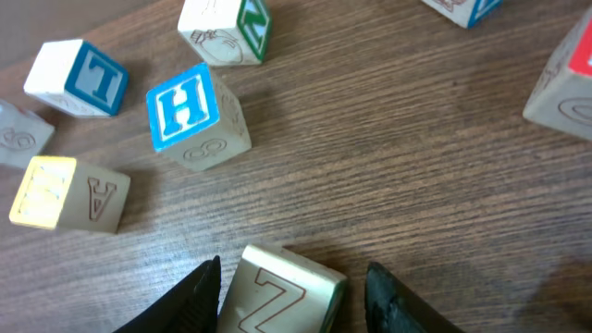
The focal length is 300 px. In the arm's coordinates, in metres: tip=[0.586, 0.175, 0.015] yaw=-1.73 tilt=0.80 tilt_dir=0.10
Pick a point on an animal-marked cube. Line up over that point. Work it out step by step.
Animal-marked cube: pixel (77, 80)
Spot straight below the gripper: (292, 275)
Gap right in the image ~ -0.114 m
Gap up in the image ~ 0.093 m
Image right, in the arm's axes = (cos(yaw), sin(yaw)) = (cos(-1.73), sin(-1.73)) = (-0.159, -0.987)
Image up, in the arm's axes = (-sin(yaw), cos(yaw)) = (0.987, -0.159)
Move = gap right * image right + gap up * image up = -0.114 * (-0.159, -0.987) + 0.093 * (0.987, -0.159) = (0.110, 0.098) m
New position = tip + move = (0.586, 0.175) + (0.110, 0.098) = (0.696, 0.273) m
Distance to move = sqrt(0.110**2 + 0.098**2) = 0.147 m
Lined up before the move (within 0.02 m)? 0.147 >= 0.02, so no
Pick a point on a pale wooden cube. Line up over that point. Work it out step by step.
Pale wooden cube: pixel (225, 26)
Spot straight below the gripper: (292, 275)
Gap right in the image ~ -0.030 m
Gap up in the image ~ 0.103 m
Image right, in the arm's axes = (cos(yaw), sin(yaw)) = (cos(-1.73), sin(-1.73)) = (-0.159, -0.987)
Image up, in the arm's axes = (-sin(yaw), cos(yaw)) = (0.987, -0.159)
Move = gap right * image right + gap up * image up = -0.030 * (-0.159, -0.987) + 0.103 * (0.987, -0.159) = (0.106, 0.013) m
New position = tip + move = (0.586, 0.175) + (0.106, 0.013) = (0.692, 0.188) m
Distance to move = sqrt(0.106**2 + 0.013**2) = 0.107 m
Lined up before the move (within 0.02 m)? 0.107 >= 0.02, so no
